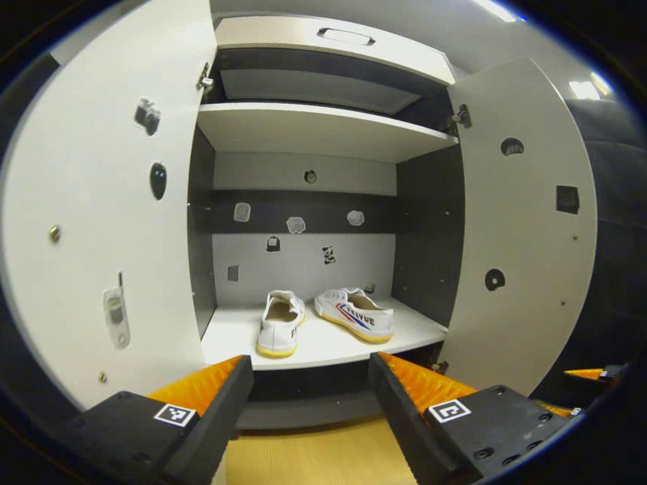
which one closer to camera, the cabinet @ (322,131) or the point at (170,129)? the point at (170,129)
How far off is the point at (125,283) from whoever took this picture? 130 millimeters
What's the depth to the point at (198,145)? 360 millimeters
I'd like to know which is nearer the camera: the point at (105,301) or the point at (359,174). the point at (105,301)
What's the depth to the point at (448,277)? 440 millimeters
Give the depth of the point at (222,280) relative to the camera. 542 millimeters
